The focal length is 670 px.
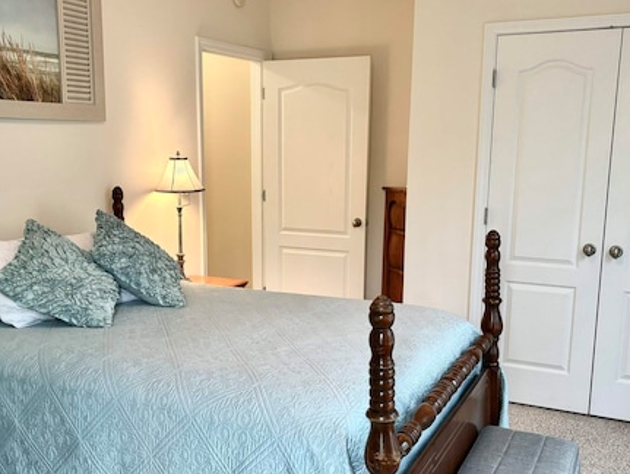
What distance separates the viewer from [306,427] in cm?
170

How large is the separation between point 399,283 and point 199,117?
5.64 feet

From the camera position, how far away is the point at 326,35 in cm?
487

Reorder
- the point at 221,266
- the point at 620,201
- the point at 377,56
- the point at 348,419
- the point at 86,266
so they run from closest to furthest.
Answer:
the point at 348,419 → the point at 86,266 → the point at 620,201 → the point at 377,56 → the point at 221,266

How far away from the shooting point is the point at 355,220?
476 cm

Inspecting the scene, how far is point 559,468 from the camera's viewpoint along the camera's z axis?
2173 mm

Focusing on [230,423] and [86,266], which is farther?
[86,266]

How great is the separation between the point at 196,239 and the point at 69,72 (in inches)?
55.2

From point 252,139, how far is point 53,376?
315 centimetres

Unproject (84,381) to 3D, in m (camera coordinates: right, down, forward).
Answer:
(-0.71, 0.44, 2.02)

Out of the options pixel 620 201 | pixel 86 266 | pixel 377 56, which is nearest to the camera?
pixel 86 266

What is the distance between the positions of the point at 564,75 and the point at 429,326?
1789 mm

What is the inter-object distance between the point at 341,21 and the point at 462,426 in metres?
3.34

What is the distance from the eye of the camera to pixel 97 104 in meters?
3.44

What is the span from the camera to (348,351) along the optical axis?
220 centimetres

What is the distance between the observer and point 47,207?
10.5ft

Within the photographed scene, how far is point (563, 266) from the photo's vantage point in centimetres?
367

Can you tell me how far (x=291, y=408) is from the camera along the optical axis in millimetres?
1765

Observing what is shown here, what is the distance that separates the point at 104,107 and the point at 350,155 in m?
1.83

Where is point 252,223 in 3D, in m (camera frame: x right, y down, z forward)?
(-0.49, -0.11, 5.19)

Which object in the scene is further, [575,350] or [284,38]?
[284,38]

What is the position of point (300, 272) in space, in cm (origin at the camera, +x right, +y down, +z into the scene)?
(-11, 27, 500)

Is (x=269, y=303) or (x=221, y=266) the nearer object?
(x=269, y=303)
